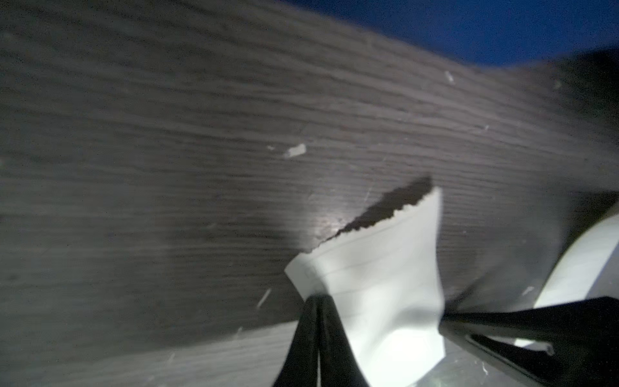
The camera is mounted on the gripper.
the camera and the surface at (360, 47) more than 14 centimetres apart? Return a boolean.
False
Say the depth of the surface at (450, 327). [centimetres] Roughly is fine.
The camera is 12 centimetres from the surface at (450, 327).
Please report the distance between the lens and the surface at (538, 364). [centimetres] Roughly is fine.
Roughly 12 centimetres from the viewpoint.
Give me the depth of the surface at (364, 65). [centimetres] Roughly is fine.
The depth is 6 centimetres.
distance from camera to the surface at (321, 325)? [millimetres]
Depth: 77 millimetres.
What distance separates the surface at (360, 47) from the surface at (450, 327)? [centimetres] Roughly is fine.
Straight line: 14 centimetres.
